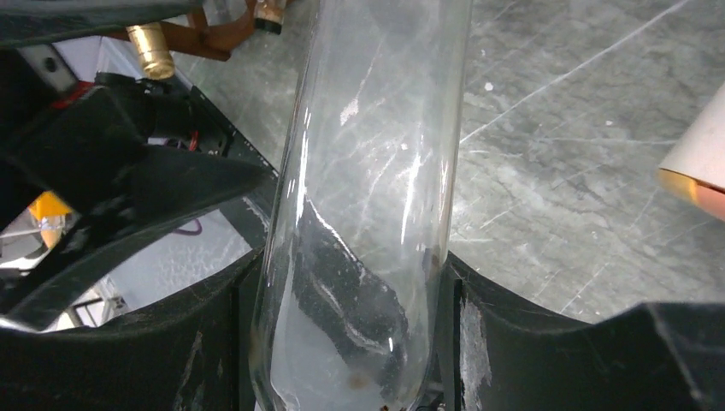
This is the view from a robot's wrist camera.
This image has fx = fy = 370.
The surface at (596, 173) sits 11 inches from the camera.
The camera depth at the surface at (394, 88) is 4 inches.
The distance between the lens and the surface at (628, 138) is 11 inches.
Relative to the camera, the surface at (551, 206) sits at a depth of 12 inches.
The distance between the lens and the surface at (58, 276) is 6 inches.
